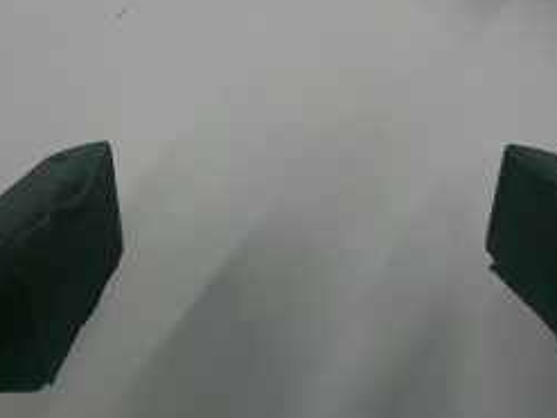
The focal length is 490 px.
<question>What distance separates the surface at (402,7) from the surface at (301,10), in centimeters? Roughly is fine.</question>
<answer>About 3 centimeters</answer>
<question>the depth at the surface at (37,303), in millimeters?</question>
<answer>About 71 millimeters</answer>
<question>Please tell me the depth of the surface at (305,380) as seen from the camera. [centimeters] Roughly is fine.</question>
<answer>About 11 centimeters</answer>
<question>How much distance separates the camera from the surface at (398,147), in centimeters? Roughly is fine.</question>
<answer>About 14 centimeters</answer>
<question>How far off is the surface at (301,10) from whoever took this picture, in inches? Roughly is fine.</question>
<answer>About 7 inches</answer>
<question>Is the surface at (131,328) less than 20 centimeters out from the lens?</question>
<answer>Yes</answer>
